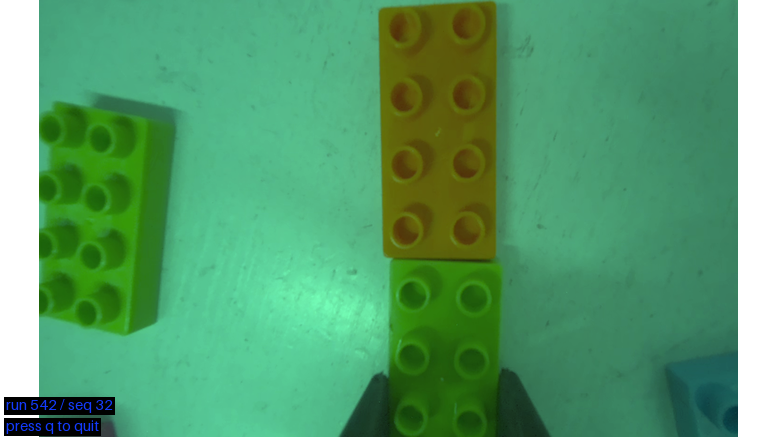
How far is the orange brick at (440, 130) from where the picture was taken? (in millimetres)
It's about 80 mm away.
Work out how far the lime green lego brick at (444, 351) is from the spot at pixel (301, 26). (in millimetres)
It's about 94 mm.
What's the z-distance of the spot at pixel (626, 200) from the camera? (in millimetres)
Maybe 83 mm.
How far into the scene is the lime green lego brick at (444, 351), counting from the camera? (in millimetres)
Around 84 mm.
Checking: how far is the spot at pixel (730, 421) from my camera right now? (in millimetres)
Somewhere near 79 mm.
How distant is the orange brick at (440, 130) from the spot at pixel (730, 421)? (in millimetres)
They're about 103 mm apart.
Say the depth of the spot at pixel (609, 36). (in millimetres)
About 79 mm.
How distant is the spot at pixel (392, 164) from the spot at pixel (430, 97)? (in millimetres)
Close to 19 mm.
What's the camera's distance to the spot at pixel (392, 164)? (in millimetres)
Roughly 81 mm.
